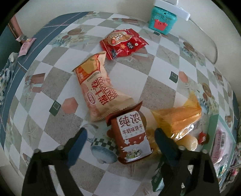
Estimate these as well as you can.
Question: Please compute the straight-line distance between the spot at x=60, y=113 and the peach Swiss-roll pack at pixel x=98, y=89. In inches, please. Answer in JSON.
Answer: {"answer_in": 3.4}

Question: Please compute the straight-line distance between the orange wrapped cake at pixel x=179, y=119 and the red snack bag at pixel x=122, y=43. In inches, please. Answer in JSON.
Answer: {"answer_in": 6.5}

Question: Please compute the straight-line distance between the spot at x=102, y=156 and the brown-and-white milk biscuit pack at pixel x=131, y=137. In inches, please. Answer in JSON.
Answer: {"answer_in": 2.2}

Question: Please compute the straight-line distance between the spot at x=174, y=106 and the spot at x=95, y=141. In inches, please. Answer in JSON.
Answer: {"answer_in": 6.0}

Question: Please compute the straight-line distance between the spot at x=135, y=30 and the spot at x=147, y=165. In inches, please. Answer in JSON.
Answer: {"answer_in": 13.1}

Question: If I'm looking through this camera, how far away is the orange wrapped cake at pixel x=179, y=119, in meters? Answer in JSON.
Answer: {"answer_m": 0.102}

